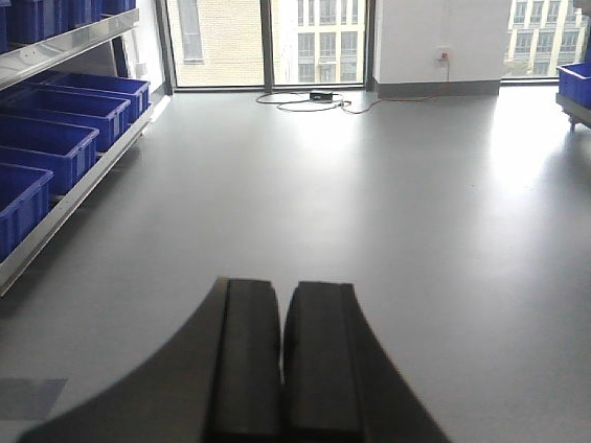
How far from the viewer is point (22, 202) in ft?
5.446

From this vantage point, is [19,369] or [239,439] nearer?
[239,439]

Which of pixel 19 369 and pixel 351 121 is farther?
pixel 351 121

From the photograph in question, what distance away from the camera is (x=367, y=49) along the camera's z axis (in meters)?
3.621

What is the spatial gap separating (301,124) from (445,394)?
215.0cm

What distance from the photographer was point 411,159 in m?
2.686

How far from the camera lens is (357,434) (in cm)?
7.9

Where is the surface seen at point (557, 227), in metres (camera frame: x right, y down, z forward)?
(0.998, 0.020, 2.049)

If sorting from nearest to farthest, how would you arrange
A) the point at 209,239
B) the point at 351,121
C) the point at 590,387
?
the point at 590,387 < the point at 209,239 < the point at 351,121

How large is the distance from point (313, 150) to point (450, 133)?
800 millimetres

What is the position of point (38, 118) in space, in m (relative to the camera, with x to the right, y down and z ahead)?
(-1.198, -0.480, 2.348)

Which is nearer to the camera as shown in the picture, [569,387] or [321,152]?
[569,387]

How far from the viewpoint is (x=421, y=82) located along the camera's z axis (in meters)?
3.461

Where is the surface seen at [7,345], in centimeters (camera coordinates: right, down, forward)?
(-85.8, 37.0, 152.5)

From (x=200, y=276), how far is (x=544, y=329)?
1.082 meters

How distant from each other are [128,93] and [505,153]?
1.958 meters

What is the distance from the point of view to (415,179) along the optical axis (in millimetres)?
2481

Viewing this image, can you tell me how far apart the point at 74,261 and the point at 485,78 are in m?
2.795

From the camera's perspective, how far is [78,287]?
5.780 feet

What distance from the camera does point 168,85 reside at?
12.195ft

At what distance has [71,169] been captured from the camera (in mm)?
1975

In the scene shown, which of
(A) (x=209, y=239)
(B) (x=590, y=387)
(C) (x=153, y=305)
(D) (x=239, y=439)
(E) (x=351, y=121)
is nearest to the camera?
(D) (x=239, y=439)

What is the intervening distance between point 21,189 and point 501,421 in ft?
5.609
